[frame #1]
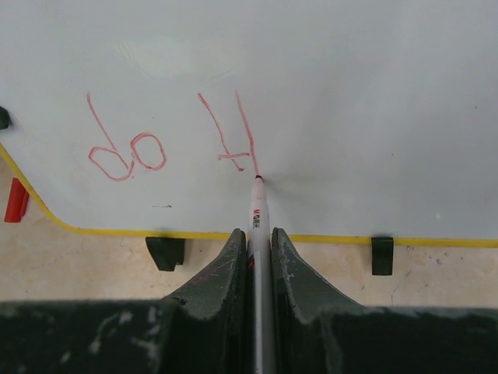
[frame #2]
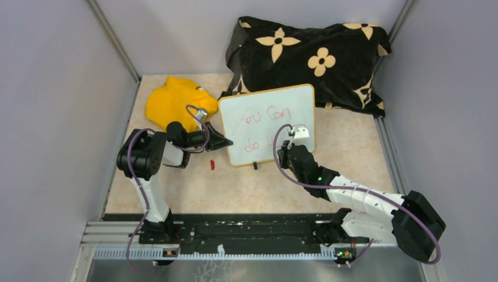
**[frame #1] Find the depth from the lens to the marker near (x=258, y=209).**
6.5 in or so.

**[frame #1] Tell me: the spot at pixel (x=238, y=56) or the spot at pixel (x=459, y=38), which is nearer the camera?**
It looks like the spot at pixel (x=459, y=38) is nearer.

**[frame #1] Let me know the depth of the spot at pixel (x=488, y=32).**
Looks like 5.2 in.

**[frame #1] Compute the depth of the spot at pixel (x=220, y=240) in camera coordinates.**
10.5 in.

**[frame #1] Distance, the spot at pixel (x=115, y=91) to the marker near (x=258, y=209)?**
4.1 in

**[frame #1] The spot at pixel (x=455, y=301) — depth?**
The spot at pixel (x=455, y=301) sits about 8.3 in away.

